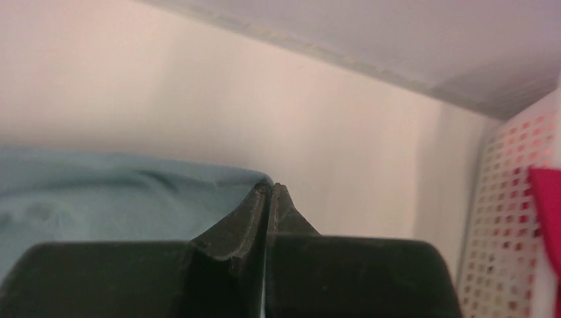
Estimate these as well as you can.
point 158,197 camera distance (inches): 9.1
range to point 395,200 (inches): 10.9
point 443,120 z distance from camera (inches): 11.9
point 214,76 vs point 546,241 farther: point 214,76
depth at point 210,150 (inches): 9.9
